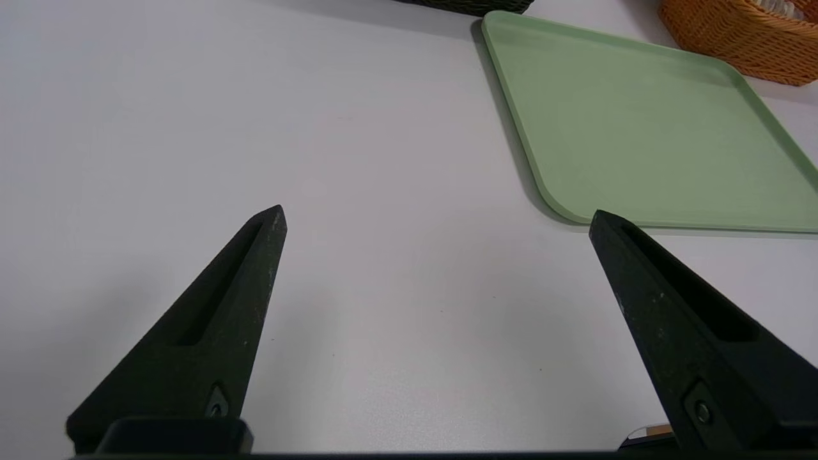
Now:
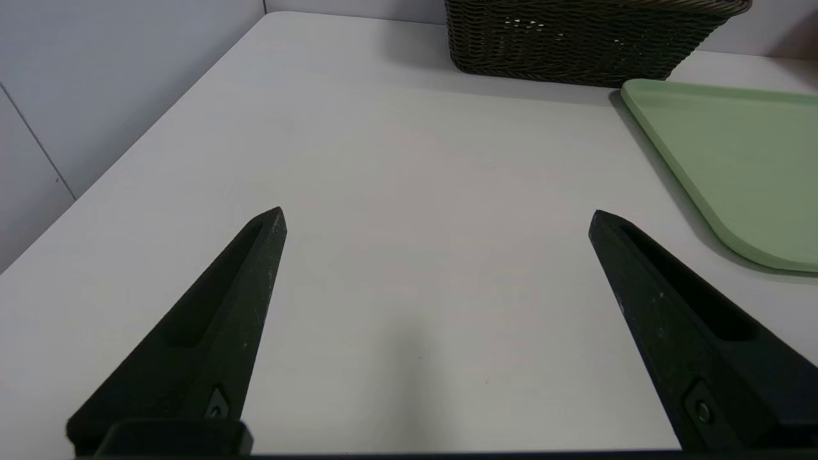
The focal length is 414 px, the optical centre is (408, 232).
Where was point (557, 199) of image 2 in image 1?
[410, 156]
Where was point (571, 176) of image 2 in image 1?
[425, 128]
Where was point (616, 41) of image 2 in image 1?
out of view
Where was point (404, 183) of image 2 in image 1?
[253, 141]
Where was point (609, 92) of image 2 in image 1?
[472, 21]
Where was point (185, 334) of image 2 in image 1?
on the gripper
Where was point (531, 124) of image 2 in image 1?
[391, 62]
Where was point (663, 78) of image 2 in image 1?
[521, 11]
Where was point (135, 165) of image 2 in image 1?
out of view
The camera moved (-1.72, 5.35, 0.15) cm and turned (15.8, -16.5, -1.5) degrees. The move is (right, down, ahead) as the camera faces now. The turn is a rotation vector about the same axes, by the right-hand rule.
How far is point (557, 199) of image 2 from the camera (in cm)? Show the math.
In image 1: (410, 156)
Lens distortion: small
With the camera's turn undone = (410, 156) rotated by (-15.8, 16.5, 1.5) degrees = (533, 273)
Parallax in y = 273 − 199 = 74 px
Pixels from centre = 273 − 232 = 41 px
Depth = (focal length × move down − pixels from centre × move ahead) / parallax = (414 × 5.35 − 41 × 0.15) / 74 = (2214.9 − 6.15) / 74 = 2208.75 / 74 = 29.8 cm
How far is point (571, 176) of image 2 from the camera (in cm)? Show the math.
In image 1: (425, 128)
Lens distortion: small
With the camera's turn undone = (425, 128) rotated by (-15.8, 16.5, 1.5) degrees = (549, 245)
Parallax in y = 245 − 176 = 69 px
Pixels from centre = 245 − 232 = 13 px
Depth = (focal length × move down − pixels from centre × move ahead) / parallax = (414 × 5.35 − 13 × 0.15) / 69 = (2214.9 − 1.95) / 69 = 2212.95 / 69 = 32.1 cm
